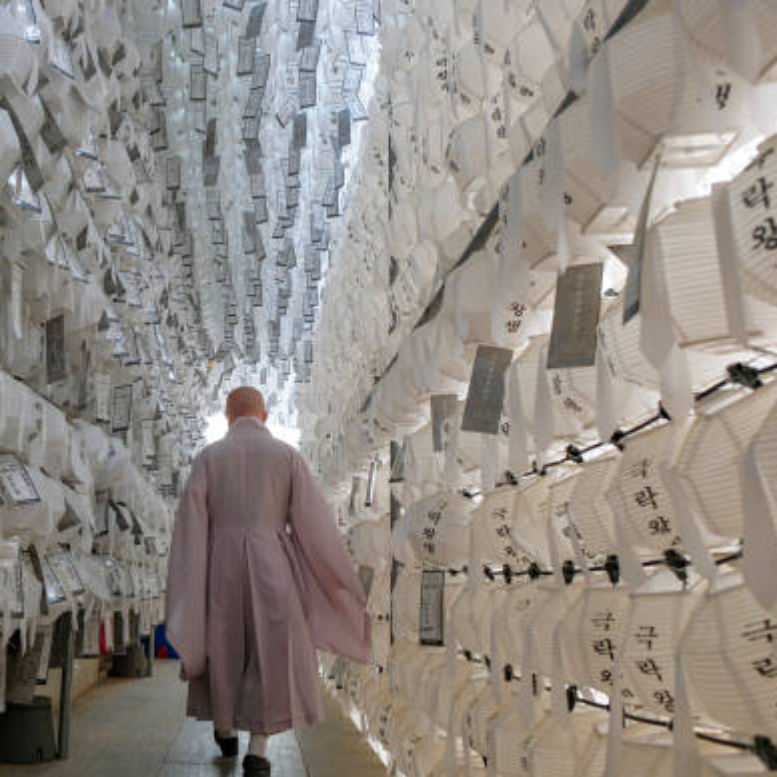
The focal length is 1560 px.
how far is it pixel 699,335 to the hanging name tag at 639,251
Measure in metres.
0.16 meters
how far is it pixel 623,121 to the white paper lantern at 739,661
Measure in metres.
0.89 meters
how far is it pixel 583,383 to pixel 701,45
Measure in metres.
0.77 meters
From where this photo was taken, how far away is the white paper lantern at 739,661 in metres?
2.28 meters
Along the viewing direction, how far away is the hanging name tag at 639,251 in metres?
2.42 meters
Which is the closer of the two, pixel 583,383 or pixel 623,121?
Pixel 623,121
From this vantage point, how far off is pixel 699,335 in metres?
2.38 meters
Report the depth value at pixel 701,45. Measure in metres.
2.36 meters
